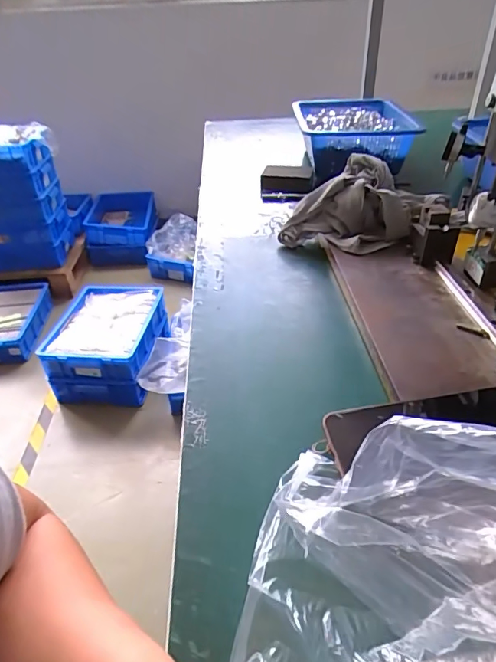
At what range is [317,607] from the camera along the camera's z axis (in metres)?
0.274

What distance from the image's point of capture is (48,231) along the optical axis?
6.617 feet

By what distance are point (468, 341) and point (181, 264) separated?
5.738 ft

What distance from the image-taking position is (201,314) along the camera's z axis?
54.8 cm

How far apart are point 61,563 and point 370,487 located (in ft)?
0.716

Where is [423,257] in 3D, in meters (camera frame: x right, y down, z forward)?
(0.224, -0.093, 0.577)

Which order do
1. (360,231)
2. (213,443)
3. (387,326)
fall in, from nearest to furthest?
(213,443) → (387,326) → (360,231)

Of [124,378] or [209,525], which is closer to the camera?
[209,525]

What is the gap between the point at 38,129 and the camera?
2062 millimetres

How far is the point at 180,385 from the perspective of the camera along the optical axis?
54.51 inches

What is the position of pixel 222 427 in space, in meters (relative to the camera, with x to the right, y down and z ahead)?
(-0.023, 0.086, 0.402)

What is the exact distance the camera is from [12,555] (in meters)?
0.299

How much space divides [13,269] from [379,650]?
84.88 inches

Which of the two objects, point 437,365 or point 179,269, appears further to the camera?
point 179,269

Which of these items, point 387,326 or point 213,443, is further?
point 387,326

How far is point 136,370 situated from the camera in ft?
4.668

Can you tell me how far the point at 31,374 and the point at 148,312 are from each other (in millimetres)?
597

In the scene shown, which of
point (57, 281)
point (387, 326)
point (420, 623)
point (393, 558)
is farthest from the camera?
point (57, 281)

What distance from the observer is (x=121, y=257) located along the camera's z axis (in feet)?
7.624

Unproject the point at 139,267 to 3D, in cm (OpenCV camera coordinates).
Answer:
(-54.1, -31.9, 225.6)

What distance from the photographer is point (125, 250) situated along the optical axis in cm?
231.5

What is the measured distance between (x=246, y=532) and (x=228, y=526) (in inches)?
0.57

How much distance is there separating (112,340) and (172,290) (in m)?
0.618
